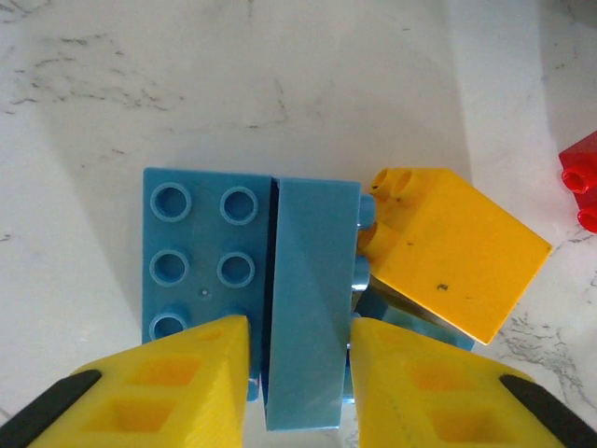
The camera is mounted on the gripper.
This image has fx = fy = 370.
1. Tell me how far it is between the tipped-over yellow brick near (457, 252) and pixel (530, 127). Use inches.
Close to 2.5 inches.
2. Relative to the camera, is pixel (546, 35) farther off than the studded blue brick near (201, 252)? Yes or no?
yes
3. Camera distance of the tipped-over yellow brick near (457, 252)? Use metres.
0.091 metres.
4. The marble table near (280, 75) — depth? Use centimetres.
I'd estimate 10.8 centimetres.
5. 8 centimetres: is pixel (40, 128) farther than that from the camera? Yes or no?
yes
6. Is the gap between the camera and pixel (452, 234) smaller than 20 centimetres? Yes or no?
yes
